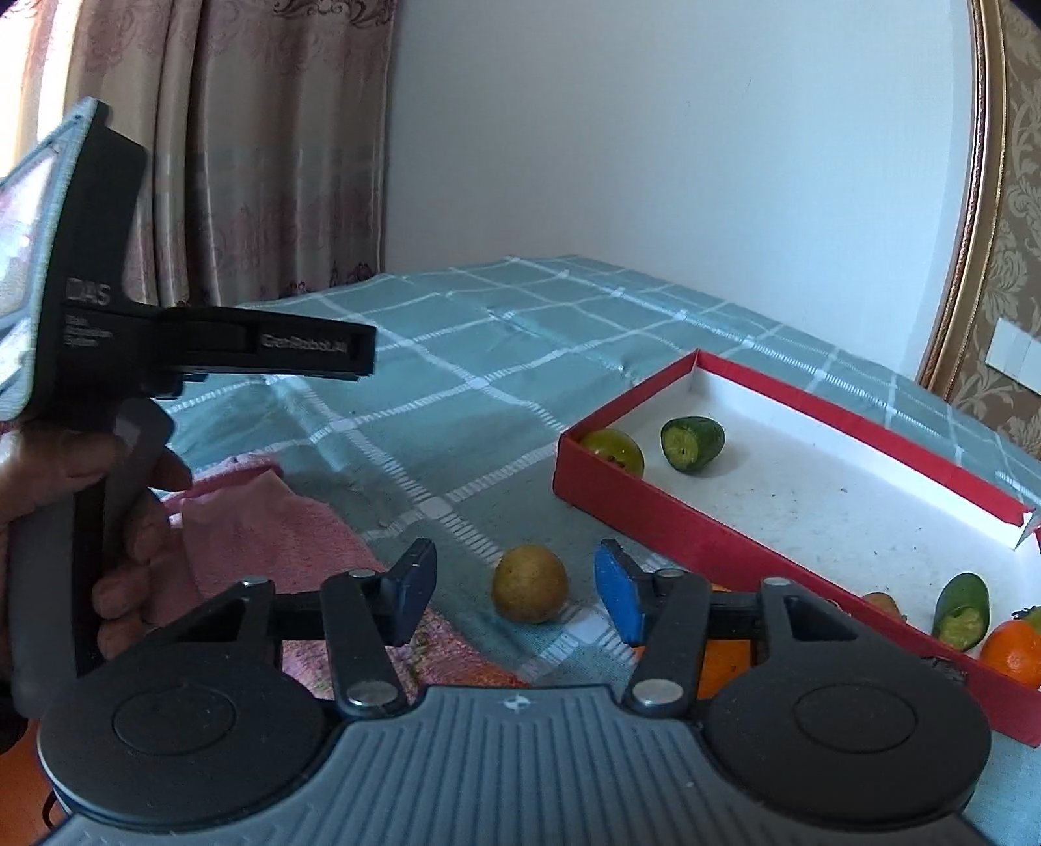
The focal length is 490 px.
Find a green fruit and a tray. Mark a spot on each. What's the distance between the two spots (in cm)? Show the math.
Green fruit: at (691, 442), depth ≈ 25.2 cm
Tray: at (814, 494), depth ≈ 25.3 cm
Offset in the image plane ≈ 9.1 cm
Depth offset = 25.3 - 25.2 = 0.1 cm
Total distance = √(offset in the image plane² + depth offset²) = √(9.1² + 0.1²) = 9.1 cm
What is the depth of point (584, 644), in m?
0.17
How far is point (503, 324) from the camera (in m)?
0.44
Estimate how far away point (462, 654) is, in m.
0.14
